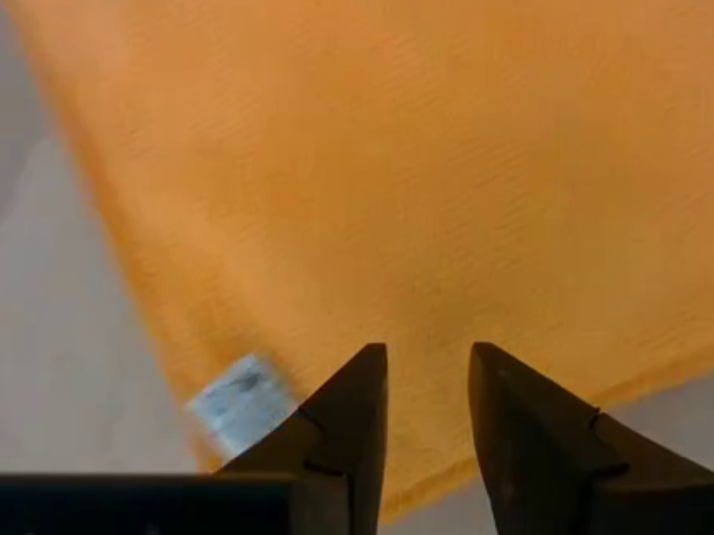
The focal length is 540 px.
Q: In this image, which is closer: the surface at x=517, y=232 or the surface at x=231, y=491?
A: the surface at x=231, y=491
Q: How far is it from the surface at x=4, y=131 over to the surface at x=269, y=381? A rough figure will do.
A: 9 cm
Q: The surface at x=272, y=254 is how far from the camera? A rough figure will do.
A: 13 cm
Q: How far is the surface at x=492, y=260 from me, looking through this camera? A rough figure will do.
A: 12 cm
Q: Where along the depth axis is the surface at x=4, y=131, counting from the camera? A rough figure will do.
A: 14 cm
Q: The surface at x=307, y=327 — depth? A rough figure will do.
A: 13 cm
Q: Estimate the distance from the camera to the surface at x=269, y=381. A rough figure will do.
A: 13 cm
